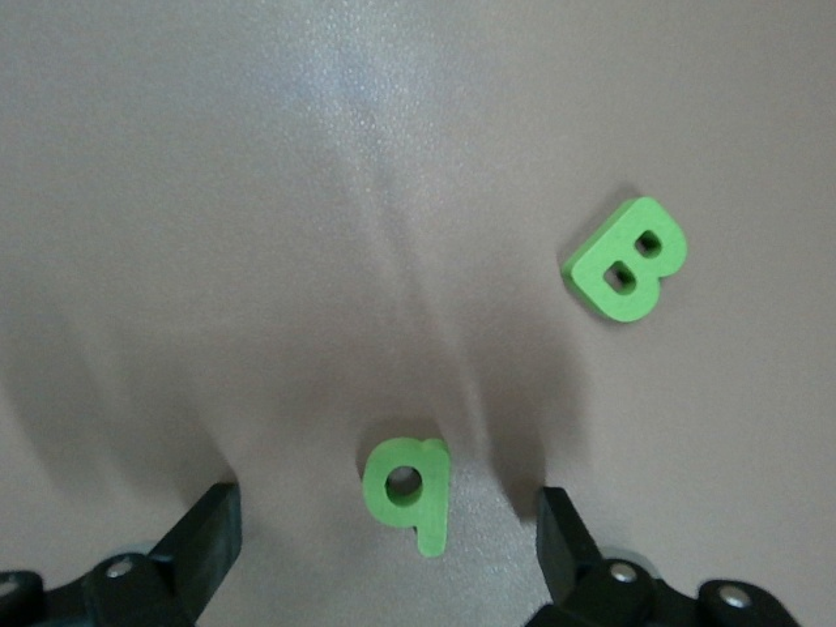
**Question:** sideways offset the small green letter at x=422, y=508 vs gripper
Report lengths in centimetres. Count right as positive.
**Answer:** 1.0

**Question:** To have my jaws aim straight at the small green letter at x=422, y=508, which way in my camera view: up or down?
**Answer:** up

